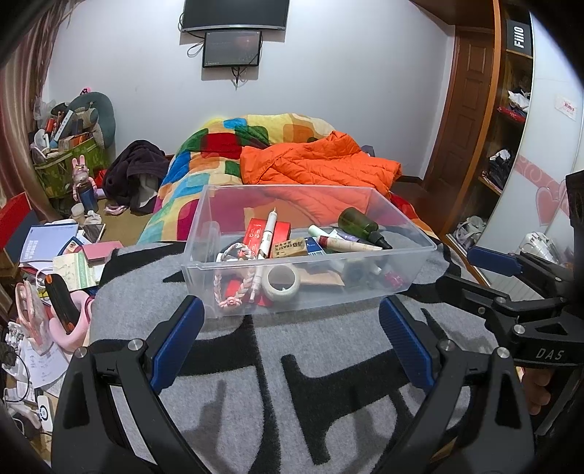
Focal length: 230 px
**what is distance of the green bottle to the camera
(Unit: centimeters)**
About 32.1 cm.

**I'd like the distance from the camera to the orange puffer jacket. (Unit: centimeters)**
About 65.8 cm.

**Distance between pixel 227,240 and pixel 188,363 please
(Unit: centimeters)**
About 18.6 cm.

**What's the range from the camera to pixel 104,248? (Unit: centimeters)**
About 52.4 cm.

